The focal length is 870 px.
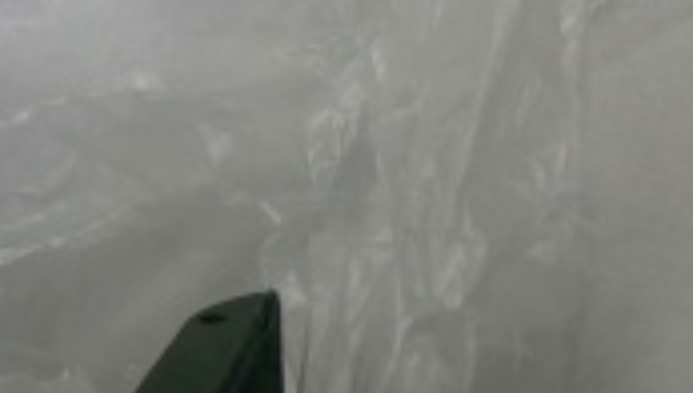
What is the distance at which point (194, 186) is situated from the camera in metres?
0.116

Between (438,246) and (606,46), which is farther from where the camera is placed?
(606,46)

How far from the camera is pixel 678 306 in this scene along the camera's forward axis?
0.118m

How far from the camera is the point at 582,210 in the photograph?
0.116 m

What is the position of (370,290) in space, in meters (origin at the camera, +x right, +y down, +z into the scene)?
(0.003, 0.012, 0.106)

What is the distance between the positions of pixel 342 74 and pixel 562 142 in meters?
0.031

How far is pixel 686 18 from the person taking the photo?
131 millimetres

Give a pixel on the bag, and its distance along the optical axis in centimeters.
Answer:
(422, 314), 10.3 centimeters

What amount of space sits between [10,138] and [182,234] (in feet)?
0.096

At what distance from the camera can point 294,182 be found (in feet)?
0.375

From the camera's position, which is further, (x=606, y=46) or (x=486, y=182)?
(x=606, y=46)

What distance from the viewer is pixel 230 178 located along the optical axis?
0.380 ft

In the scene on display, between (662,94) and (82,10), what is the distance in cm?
9.0

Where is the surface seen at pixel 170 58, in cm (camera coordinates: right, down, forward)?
(-2.4, -1.9, 12.5)

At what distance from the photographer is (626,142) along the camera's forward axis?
0.126 meters

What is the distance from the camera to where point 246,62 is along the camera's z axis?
4.80 inches
